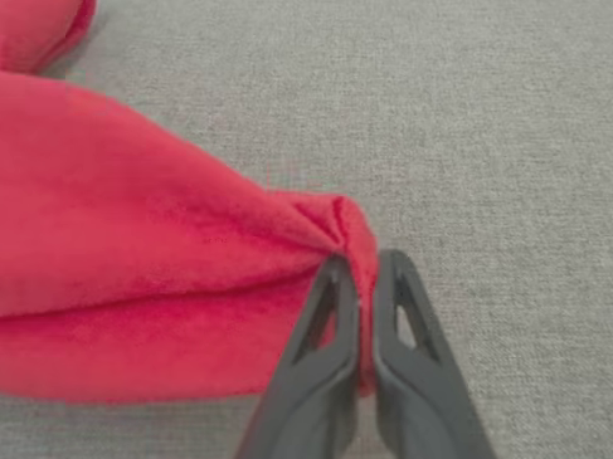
Query: Is pixel (28,238) nearer to the camera than pixel (582,150), or the other way round?
Result: pixel (28,238)
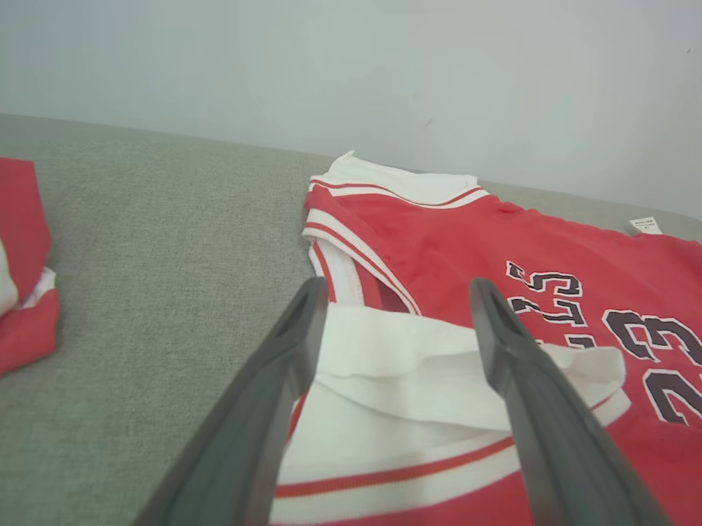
Query: Is pixel (360,20) nearer to the camera than pixel (167,162), or the other way round?
Result: pixel (167,162)
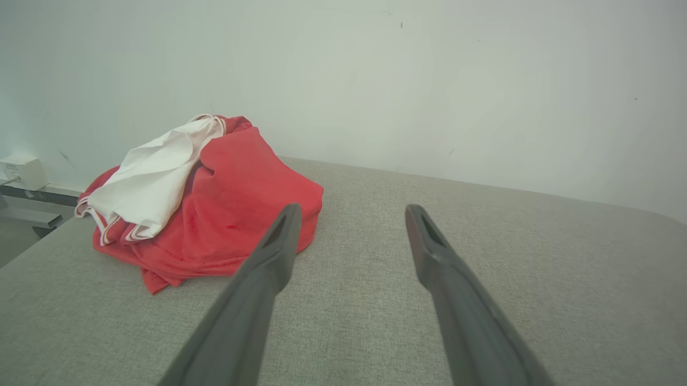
Query: Is pixel (124,225) nearer to the camera than pixel (245,114), or the other way round?
Result: pixel (124,225)
